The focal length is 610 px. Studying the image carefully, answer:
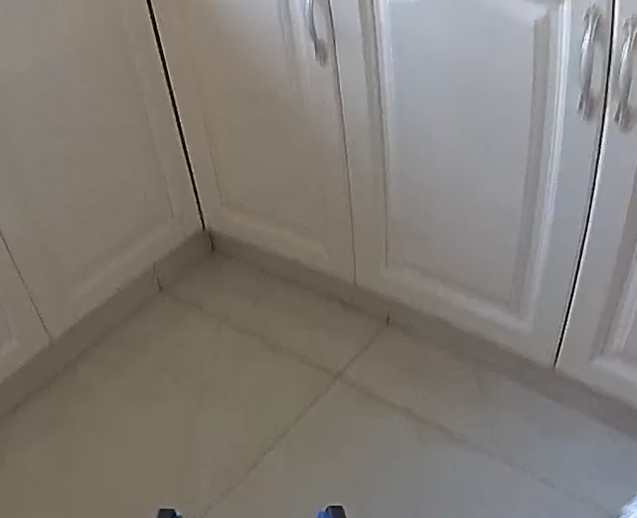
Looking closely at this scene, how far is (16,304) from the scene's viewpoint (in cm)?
102.3

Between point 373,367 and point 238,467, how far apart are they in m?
0.313

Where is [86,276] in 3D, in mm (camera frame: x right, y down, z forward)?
(-451, 26, 1146)

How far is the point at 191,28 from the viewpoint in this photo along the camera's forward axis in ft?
3.437

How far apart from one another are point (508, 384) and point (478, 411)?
0.279 ft

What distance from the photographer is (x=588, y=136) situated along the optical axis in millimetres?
721

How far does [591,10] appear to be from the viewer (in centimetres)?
62.6

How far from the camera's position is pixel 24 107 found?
92.7cm

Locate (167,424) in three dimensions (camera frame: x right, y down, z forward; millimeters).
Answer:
(-267, 289, 1036)

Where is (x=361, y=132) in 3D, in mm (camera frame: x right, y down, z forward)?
(69, -201, 962)

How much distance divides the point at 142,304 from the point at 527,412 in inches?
32.34

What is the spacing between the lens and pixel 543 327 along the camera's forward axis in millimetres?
933

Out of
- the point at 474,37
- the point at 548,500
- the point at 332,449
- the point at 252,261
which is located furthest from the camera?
the point at 252,261

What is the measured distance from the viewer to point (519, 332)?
97.3 cm

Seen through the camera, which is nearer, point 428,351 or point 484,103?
point 484,103

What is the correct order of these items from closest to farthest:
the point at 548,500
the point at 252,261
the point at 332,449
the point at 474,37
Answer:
1. the point at 474,37
2. the point at 548,500
3. the point at 332,449
4. the point at 252,261

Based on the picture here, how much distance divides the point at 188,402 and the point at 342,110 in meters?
0.579

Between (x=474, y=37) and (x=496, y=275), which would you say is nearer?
(x=474, y=37)

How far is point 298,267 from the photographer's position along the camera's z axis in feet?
4.203

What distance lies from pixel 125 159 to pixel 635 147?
2.917 ft

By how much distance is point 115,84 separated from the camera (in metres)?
1.068

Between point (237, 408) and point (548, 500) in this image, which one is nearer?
point (548, 500)

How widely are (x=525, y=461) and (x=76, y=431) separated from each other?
0.796m
